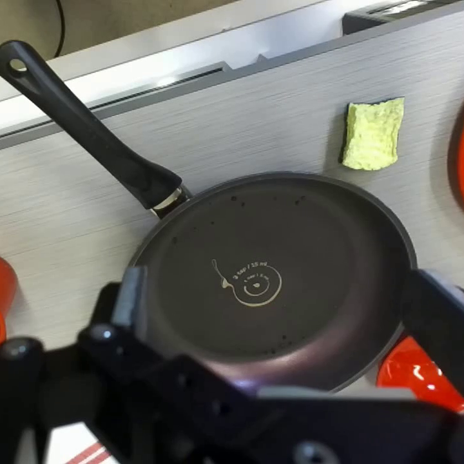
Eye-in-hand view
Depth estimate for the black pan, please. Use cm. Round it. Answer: 52 centimeters.
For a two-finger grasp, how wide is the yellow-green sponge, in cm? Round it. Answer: 5 centimeters.
